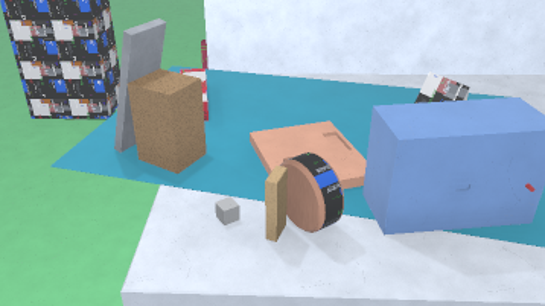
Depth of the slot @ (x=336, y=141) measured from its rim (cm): 0.6
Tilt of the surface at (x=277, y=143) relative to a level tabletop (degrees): 0
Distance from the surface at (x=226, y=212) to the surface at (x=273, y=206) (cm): 6.7
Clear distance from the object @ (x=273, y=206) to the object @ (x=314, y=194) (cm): 0.5
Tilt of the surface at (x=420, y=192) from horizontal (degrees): 90
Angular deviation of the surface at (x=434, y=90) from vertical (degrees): 26
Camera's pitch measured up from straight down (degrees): 59
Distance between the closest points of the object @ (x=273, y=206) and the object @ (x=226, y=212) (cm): 4.1
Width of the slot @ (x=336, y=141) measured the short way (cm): 2.2
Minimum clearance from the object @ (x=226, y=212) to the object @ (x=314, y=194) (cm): 4.7
